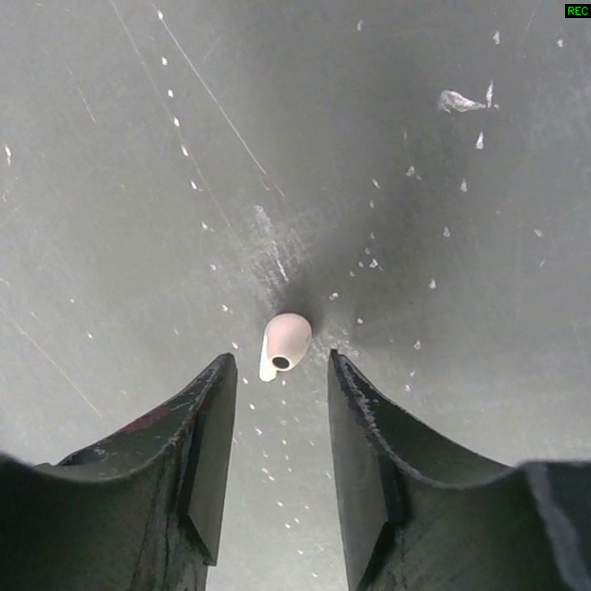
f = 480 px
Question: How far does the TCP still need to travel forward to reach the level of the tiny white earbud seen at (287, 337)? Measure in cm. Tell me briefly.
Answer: Approx. 0.9 cm.

